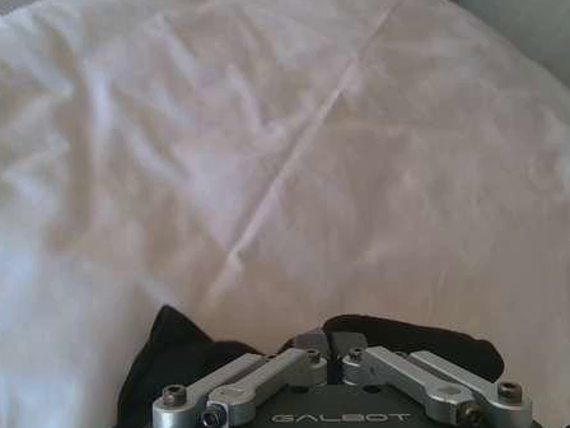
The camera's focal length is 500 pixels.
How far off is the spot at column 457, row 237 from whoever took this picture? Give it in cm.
52.2
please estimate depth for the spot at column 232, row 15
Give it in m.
0.639
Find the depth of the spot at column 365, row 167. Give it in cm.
51.9
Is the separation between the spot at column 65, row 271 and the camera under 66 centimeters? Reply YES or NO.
YES.
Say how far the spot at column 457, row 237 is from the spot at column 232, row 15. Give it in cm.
38.8
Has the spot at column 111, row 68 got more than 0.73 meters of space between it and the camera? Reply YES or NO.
NO.
